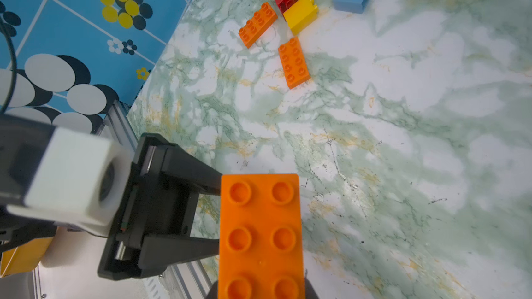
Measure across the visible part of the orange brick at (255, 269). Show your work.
True span ≈ 3.0 cm
Edges: (219, 269), (303, 269)
Span in the image = 303 - 219 = 84 px
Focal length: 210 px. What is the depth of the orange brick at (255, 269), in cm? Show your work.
Depth = focal length * true span / span in the image = 210 * 3.0 / 84 = 7.5 cm
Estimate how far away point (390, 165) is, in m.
0.226
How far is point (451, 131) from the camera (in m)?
0.206
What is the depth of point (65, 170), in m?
0.080
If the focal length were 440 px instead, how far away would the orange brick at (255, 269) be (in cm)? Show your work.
Depth = focal length * true span / span in the image = 440 * 3.0 / 84 = 15.7 cm
